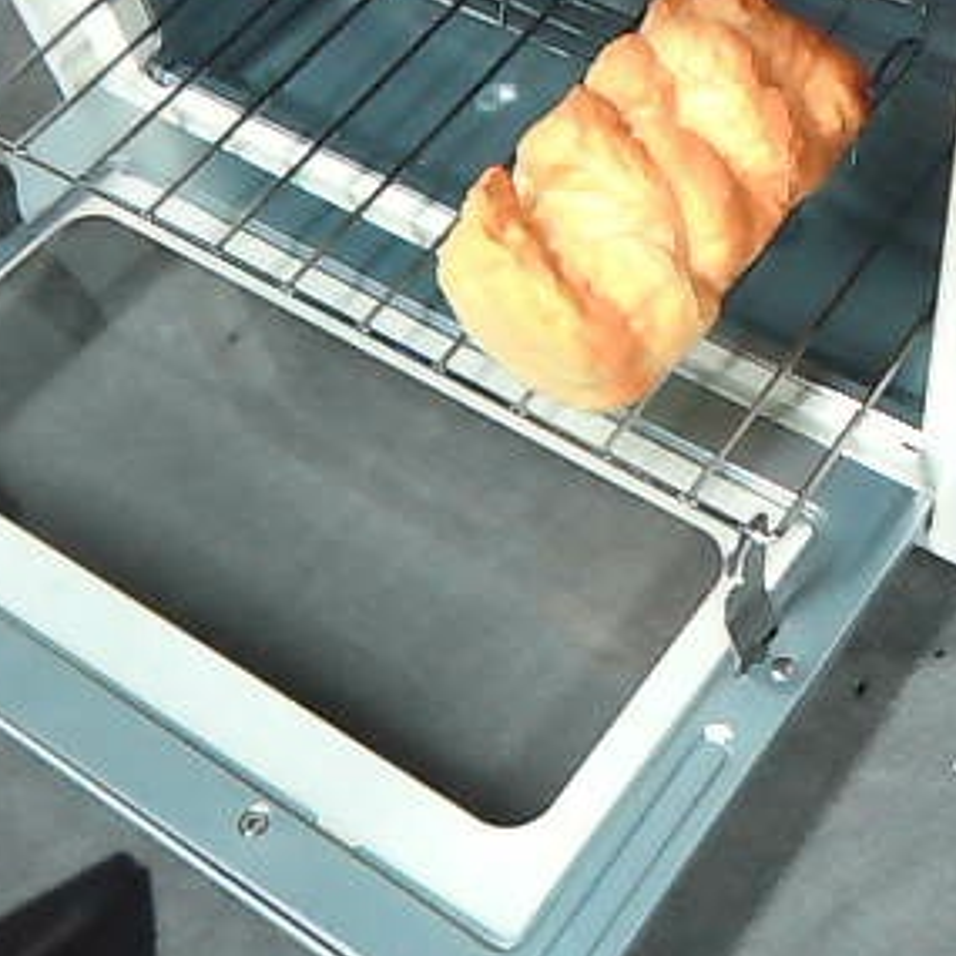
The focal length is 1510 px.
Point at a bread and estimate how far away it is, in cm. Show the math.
Position in the image: (588, 263)
Edge pixels: (496, 358), (802, 25)
Span in pixels = sqrt((802 - 496)^2 + (358 - 25)^2) = 452 px
True span: about 9.9 cm
Distance from the camera = focal length * true span / span in pixels = 1510 * 9.9 / 452 = 33.1 cm
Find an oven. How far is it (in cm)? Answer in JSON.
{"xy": [431, 649], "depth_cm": 40.0}
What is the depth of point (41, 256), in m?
0.49
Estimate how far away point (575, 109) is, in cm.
32.0
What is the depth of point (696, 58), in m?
0.32
